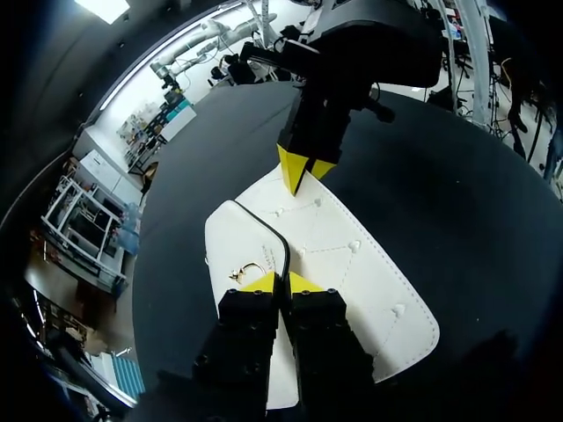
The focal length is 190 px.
What distance separates the bag at x=352, y=265 from the small gold clasp at x=247, y=272? A rough figure will do. Spell it out.
Answer: Eight centimetres.
Quick one: the bag at x=352, y=265 or the small gold clasp at x=247, y=272, which is farther out from the camera?
Answer: The small gold clasp.
Need depth of the spot at pixel x=379, y=152 from the camera. A rough figure will do. Spell it out.
Answer: Twenty centimetres.
Measure the spot at pixel x=316, y=212 to the spot at pixel x=125, y=169, straight line. A rough figure will do. Spell it out.
Answer: Five hundred fifty-one centimetres.
How far into the scene is the spot at pixel x=173, y=307, counting from the camera? A rough figure will do. Spell it out.
Answer: Twenty-two centimetres.
closer one? the spot at pixel x=390, y=230 / the spot at pixel x=133, y=146
Answer: The spot at pixel x=390, y=230.
